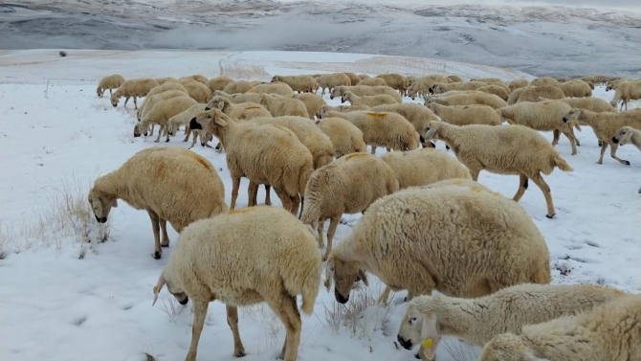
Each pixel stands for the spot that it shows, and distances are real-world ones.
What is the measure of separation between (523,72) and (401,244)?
6347 centimetres

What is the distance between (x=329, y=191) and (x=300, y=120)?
3.12 meters

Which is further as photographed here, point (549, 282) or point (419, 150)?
point (419, 150)

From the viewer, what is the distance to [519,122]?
44.8 ft

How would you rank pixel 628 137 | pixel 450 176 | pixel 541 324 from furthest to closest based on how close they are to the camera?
pixel 628 137 > pixel 450 176 > pixel 541 324

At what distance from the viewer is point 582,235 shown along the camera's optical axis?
764 centimetres

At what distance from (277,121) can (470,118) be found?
7.03 metres

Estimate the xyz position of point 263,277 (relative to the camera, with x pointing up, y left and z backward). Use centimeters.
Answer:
(-84, 50, -391)

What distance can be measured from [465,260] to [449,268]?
0.60 feet

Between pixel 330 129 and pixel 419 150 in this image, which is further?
pixel 330 129

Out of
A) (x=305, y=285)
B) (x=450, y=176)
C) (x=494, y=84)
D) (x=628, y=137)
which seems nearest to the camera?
(x=305, y=285)

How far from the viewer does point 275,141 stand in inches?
298

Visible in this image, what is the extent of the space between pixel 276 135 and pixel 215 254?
12.6ft

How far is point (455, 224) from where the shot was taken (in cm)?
434

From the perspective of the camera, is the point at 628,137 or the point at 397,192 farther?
the point at 628,137

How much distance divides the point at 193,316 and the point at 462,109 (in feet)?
38.2

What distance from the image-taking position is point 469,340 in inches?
144

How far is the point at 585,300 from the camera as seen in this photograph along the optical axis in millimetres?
3502

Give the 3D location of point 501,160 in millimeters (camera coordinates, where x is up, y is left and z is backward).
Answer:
(403, -3635, -8969)

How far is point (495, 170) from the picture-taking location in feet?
30.1

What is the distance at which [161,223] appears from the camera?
22.5 ft

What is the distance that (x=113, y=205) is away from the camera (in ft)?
23.6

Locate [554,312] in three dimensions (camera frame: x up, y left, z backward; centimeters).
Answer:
(-104, -184, -351)
